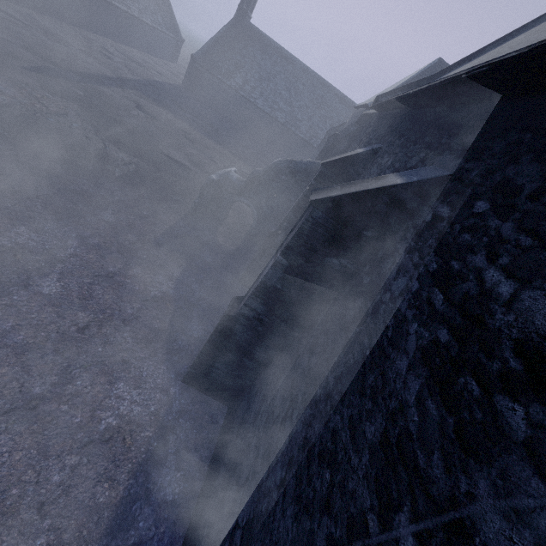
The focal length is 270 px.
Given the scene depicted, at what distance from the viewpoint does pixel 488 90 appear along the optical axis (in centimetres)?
324

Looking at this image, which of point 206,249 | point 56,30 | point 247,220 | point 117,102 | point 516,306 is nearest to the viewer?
point 516,306

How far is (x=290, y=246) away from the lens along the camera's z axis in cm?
399

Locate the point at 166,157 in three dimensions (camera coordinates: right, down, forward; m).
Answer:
(-5.53, -6.02, 14.29)

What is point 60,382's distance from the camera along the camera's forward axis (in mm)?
4807

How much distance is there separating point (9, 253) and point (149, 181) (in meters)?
6.55

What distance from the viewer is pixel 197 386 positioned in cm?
598

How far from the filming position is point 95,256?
7.21 meters

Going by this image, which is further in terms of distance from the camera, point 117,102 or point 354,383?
point 117,102

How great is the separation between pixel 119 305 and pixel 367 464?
632 cm

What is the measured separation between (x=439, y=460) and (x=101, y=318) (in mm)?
6540

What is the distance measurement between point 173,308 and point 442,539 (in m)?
6.94

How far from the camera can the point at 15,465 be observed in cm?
383

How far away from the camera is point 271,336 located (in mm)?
4930

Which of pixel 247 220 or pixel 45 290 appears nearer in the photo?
pixel 45 290

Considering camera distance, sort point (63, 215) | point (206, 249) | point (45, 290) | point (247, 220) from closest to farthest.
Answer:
point (45, 290)
point (63, 215)
point (206, 249)
point (247, 220)

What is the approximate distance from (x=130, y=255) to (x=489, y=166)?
8132 millimetres

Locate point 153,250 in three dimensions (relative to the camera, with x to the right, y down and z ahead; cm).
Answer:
(-375, -71, 857)

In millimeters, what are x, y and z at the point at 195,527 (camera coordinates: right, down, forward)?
(-1155, 3774, 4071)

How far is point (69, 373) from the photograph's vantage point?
16.3 feet

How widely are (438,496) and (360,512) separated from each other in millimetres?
613

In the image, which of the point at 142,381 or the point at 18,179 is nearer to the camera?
the point at 142,381

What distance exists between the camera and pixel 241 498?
3334 mm
